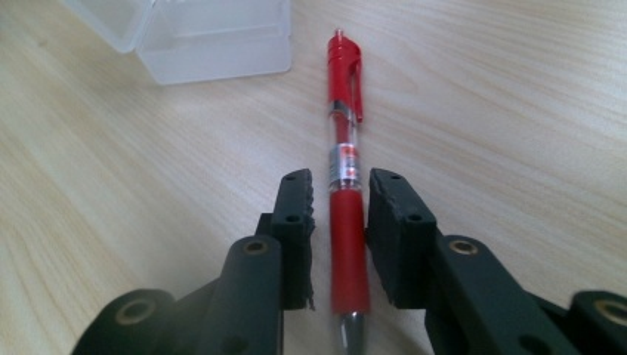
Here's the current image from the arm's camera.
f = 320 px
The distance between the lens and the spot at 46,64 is 19 centimetres.
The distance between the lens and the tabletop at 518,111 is 14 centimetres.
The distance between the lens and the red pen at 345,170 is 10 centimetres.
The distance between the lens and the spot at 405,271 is 7 centimetres.
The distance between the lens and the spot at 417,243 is 7 centimetres.
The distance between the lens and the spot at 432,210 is 12 centimetres.
